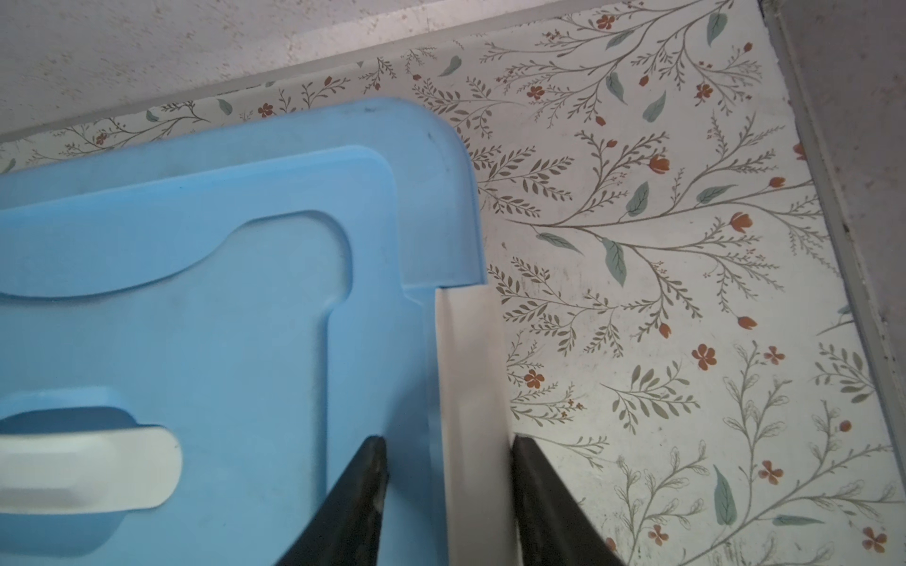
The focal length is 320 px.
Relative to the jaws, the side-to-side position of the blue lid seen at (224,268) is 81 mm to the left.
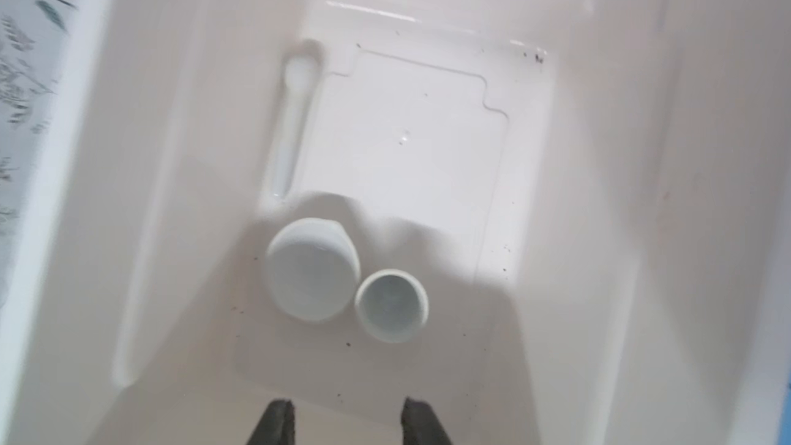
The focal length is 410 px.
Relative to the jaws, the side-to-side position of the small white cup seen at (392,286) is 30 mm to the right.
